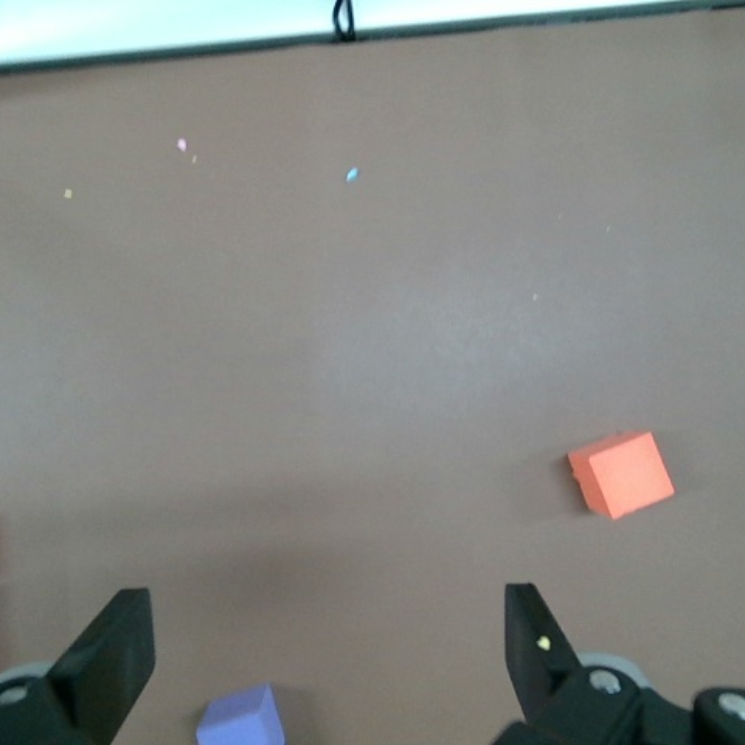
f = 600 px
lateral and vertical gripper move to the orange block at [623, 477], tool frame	24 centimeters to the right, 7 centimeters down
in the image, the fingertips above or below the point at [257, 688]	above
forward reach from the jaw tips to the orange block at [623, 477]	36 centimeters
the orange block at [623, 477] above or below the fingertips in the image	above
